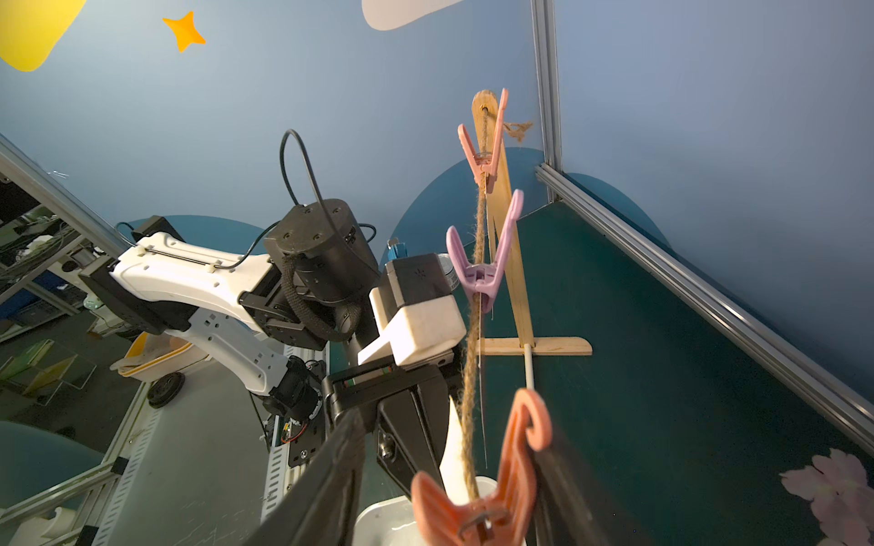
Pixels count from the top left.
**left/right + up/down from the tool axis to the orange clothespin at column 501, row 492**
Adjust 1.8 cm to the right and 0.9 cm down.

